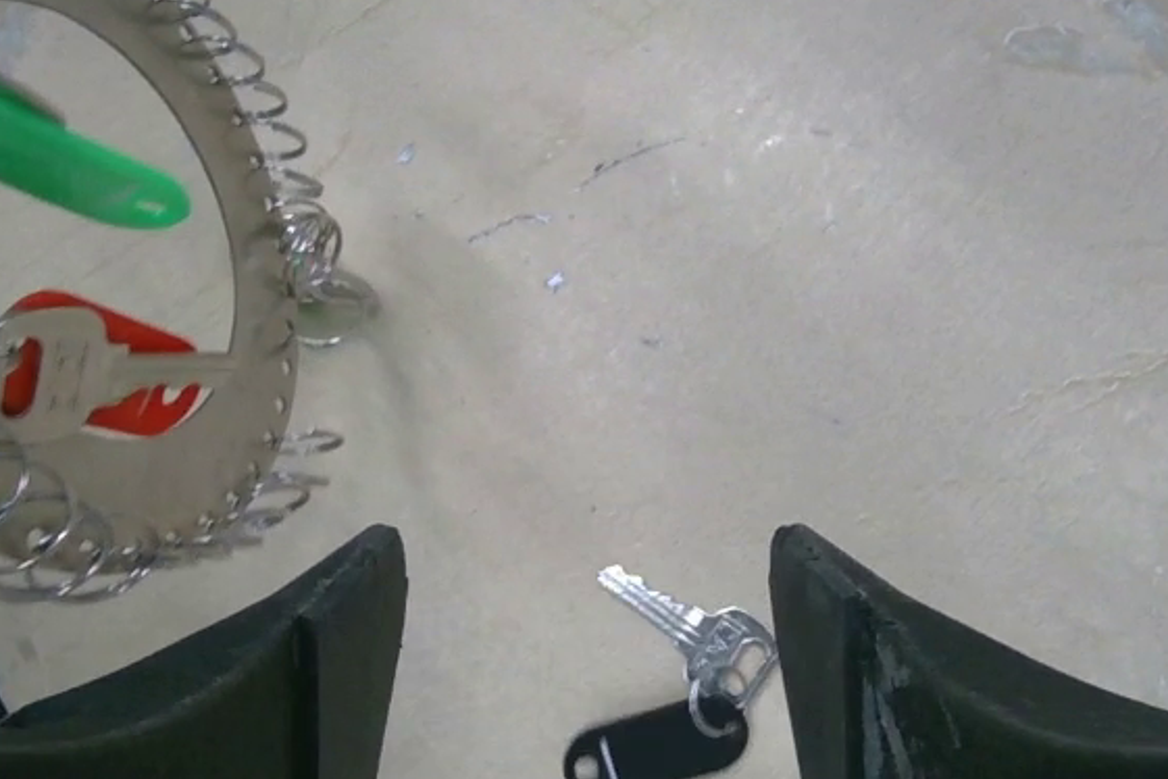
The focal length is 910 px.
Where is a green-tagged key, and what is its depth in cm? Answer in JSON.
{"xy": [34, 144], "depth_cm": 14.4}
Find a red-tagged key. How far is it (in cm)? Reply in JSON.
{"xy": [96, 373], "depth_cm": 16.9}
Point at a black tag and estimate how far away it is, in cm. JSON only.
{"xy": [658, 744], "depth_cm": 24.0}
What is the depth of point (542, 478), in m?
0.262
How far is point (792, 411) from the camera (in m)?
0.247
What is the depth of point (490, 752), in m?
0.253
